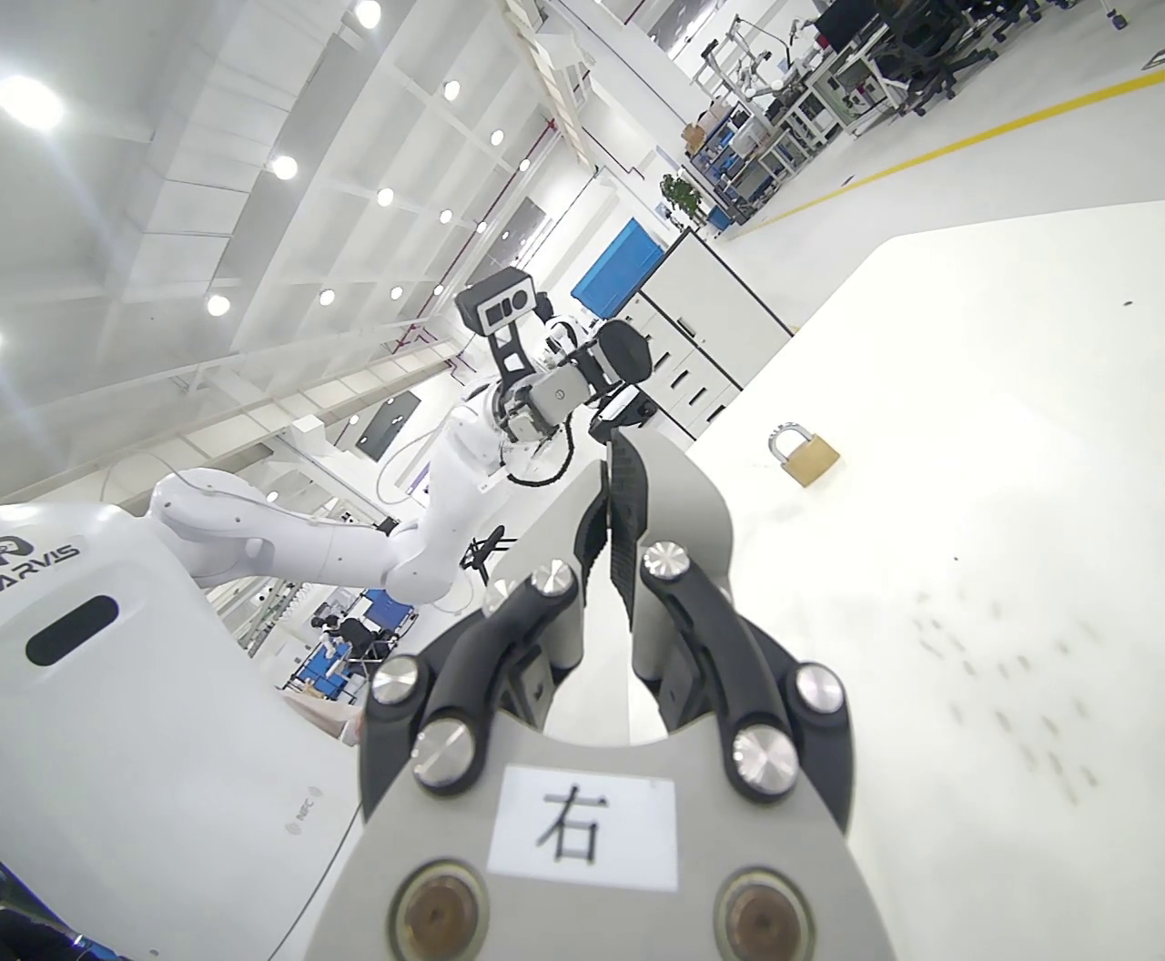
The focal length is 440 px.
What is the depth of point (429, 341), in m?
6.380
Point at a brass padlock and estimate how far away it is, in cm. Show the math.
Location: (811, 459)
Edges: (782, 468), (816, 435)
Size in the image = sqrt((816 - 782)^2 + (468 - 435)^2) = 47 px
Actual size: about 4.2 cm
Distance from the camera = focal length * actual size / size in the image = 440 * 4.2 / 47 = 39.3 cm
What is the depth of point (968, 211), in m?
1.859
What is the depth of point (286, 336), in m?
4.663
